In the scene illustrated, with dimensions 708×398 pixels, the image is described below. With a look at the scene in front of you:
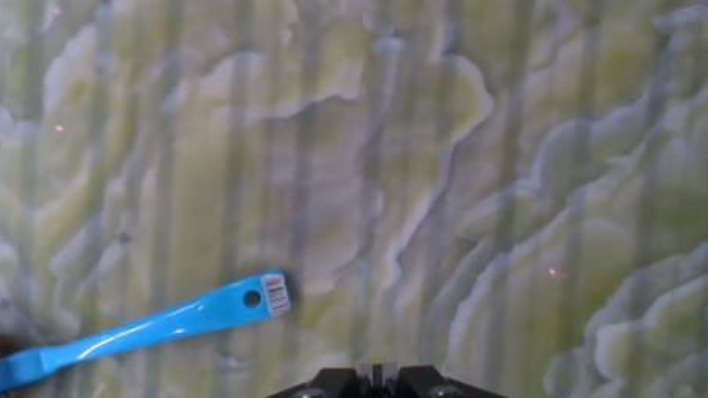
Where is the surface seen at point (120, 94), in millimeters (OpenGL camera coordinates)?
(-135, 61, -416)

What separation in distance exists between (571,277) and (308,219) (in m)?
0.157

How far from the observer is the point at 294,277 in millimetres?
416

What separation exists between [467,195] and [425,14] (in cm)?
10.6

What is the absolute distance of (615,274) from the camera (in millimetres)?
402

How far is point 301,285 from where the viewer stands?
41.7 centimetres

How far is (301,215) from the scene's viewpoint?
1.356 feet

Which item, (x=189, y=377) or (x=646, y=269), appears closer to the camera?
(x=646, y=269)

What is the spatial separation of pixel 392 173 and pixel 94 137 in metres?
0.175

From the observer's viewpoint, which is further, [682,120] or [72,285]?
[72,285]

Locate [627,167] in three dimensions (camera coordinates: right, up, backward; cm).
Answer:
(15.7, 1.8, -39.6)

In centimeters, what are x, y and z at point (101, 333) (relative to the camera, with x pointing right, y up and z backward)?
(-14.3, -7.6, -41.3)

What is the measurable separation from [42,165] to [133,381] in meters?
0.138

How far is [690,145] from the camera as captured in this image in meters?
0.393

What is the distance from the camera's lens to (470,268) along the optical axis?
0.408 m

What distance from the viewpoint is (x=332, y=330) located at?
0.417m

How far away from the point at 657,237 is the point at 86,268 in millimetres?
333

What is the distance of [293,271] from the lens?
416 mm

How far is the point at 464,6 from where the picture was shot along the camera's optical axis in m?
0.396

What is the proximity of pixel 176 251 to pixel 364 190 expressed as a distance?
0.116 m

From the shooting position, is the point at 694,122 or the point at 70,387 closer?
the point at 694,122
